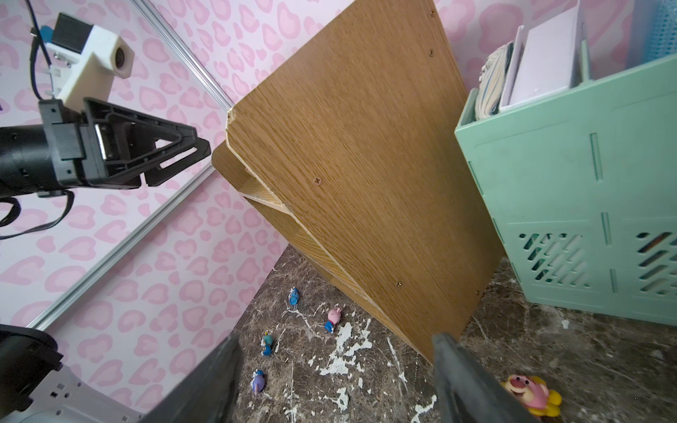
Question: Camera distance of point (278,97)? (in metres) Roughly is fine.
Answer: 0.19 metres

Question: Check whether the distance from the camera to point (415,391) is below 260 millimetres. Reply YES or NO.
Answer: NO

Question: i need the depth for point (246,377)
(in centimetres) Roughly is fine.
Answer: 59 centimetres

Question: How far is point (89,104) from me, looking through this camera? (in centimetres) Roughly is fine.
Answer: 20 centimetres

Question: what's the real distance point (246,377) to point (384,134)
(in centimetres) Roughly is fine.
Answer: 63 centimetres

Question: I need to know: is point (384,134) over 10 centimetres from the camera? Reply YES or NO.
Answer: YES

